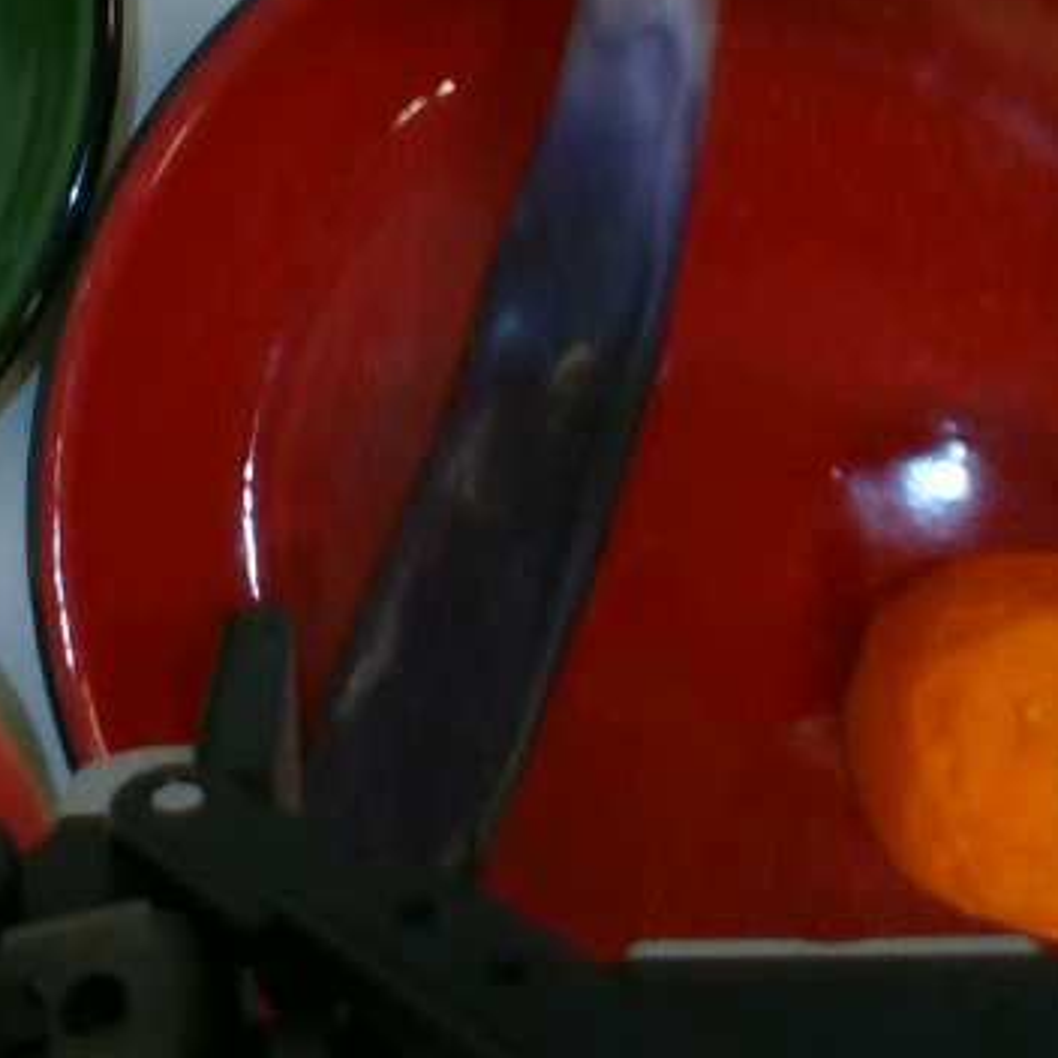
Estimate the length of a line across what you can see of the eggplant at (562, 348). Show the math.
Actual size ≈ 2.9 cm
Edge pixels: (482, 321), (647, 378)
Apparent size = √((647 - 482)² + (378 - 321)²) = 175 px
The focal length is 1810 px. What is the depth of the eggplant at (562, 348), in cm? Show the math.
Distance = focal length × actual size / apparent size = 1810 × 2.9 / 175 = 30.0 cm
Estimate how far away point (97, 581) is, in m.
0.329
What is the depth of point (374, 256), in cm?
34.9
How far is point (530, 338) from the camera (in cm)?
30.3
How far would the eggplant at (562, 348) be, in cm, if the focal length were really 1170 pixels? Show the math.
Distance = focal length × actual size / apparent size = 1170 × 2.9 / 175 = 19.4 cm
